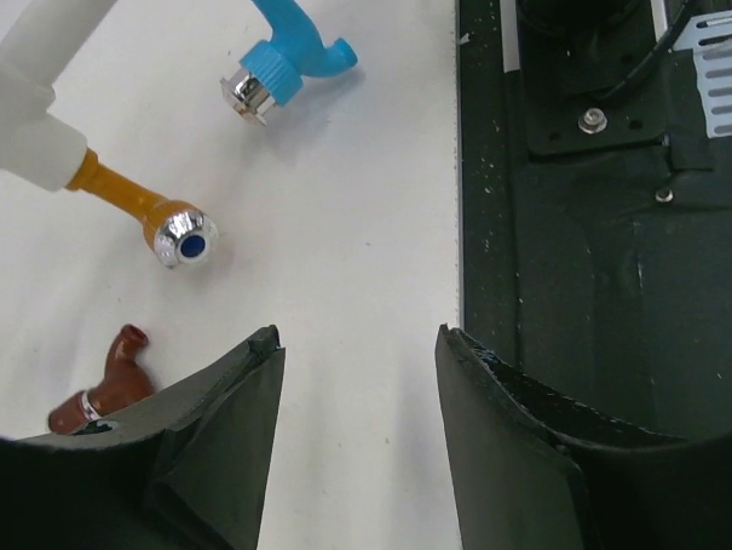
Calculate the distance from the surface at 93,379 to the surface at 306,483.
around 189 mm
For this image, determine the depth of the surface at 99,4.
around 222 mm
Range to the surface at 658,168?
around 246 mm
Find which of the surface at 9,142 and the surface at 157,17 lies farther from the camera.
the surface at 157,17
Along the viewing direction, how far away is the surface at 93,379?
around 350 mm
Tell me whether the surface at 306,483 is closer to the camera than the surface at 143,28. Write 1 for yes and 0 for no.
1
